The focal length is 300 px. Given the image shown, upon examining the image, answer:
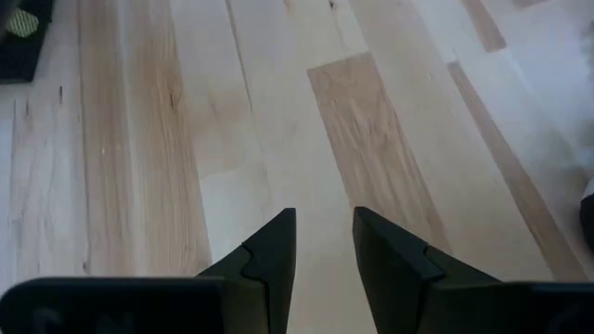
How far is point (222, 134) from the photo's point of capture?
0.662ft

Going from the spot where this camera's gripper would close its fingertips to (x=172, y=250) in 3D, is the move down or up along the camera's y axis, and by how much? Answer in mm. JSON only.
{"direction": "down", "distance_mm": 30}

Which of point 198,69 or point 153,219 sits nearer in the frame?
point 153,219

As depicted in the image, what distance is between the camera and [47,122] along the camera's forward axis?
219mm

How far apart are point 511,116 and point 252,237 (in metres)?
0.187

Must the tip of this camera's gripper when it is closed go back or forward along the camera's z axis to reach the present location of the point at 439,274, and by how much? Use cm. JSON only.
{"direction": "back", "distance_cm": 4.9}

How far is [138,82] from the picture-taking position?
0.727 feet

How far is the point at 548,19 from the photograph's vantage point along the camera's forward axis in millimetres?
204

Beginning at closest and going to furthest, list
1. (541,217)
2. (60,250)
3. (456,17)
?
(541,217), (60,250), (456,17)

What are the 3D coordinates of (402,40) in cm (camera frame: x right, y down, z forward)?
(7.3, -9.1, 21.0)

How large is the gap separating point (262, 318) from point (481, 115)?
0.626 feet

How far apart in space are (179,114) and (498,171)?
0.208 meters

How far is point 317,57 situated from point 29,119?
218 mm

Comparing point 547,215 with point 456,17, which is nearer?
point 547,215

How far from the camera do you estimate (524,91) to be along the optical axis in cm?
19.0

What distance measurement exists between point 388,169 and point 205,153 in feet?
0.387

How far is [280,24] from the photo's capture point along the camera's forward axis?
225 mm

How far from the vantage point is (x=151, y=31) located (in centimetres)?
23.5

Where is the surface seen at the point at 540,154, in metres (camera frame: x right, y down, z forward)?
(0.144, -0.009, 0.177)

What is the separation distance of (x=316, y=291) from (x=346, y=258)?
2.5 centimetres

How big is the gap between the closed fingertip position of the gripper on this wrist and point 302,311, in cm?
8.1

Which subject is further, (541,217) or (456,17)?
(456,17)

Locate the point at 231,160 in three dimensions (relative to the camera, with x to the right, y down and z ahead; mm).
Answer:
(-44, -7, 196)

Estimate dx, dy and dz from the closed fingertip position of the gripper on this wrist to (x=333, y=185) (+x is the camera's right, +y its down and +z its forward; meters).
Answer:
(0.011, -0.010, 0.074)

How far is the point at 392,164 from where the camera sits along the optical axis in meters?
0.184

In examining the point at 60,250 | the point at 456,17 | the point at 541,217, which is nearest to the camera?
the point at 541,217

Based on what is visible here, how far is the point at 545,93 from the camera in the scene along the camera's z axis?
188 millimetres
